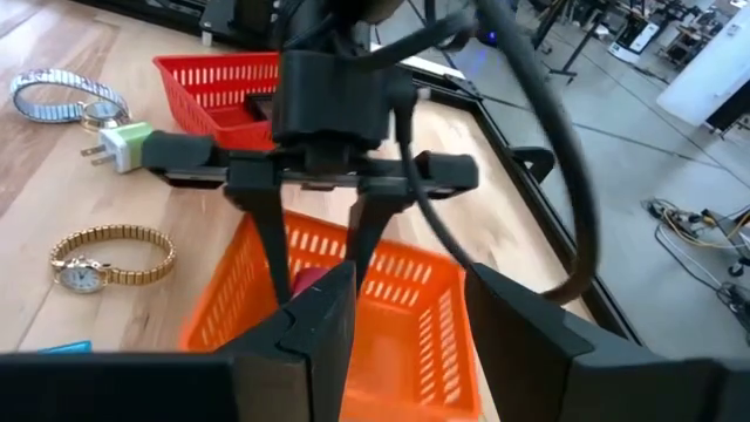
Would the charger at [121, 140] be in the half of this photo touching the neighbouring image if the neighbour went on the left? Answer: Yes.
With y measured upward from the image's bottom edge, which of the charger at [121, 140] or the gold watch at [84, 274] comes first when sorting by y ascending? Answer: The gold watch.
Reading the image from its top edge downward, does the gold watch at [84, 274] come after the charger at [121, 140]? Answer: Yes.
